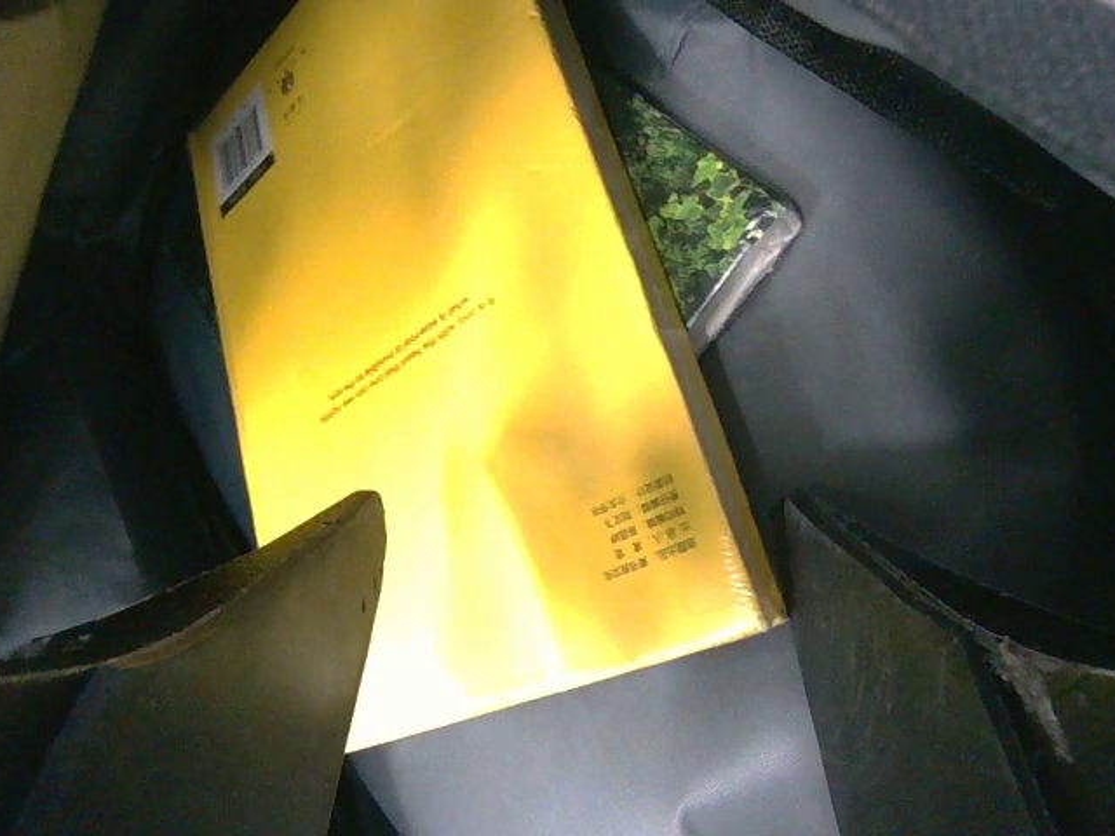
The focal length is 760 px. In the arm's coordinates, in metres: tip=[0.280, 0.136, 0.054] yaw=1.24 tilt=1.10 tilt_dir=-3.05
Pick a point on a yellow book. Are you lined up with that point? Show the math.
Yellow book: at (445, 331)
Spot straight below the gripper: (580, 505)
Error right in the picture: about -0.028 m
Error up in the picture: about 0.037 m
Picture right, in the arm's axes = (cos(yaw), sin(yaw)) = (cos(1.24), sin(1.24)) = (0.325, 0.946)
Picture up, in the arm's axes = (-sin(yaw), cos(yaw)) = (-0.946, 0.325)
Move = error right * picture right + error up * picture up = -0.028 * (0.325, 0.946) + 0.037 * (-0.946, 0.325) = (-0.044, -0.014) m
New position = tip + move = (0.280, 0.136) + (-0.044, -0.014) = (0.236, 0.122) m
Distance to move = sqrt((-0.044)^2 + (-0.014)^2) = 0.046 m
Lined up (within 0.02 m)? 0.046 >= 0.02, so no
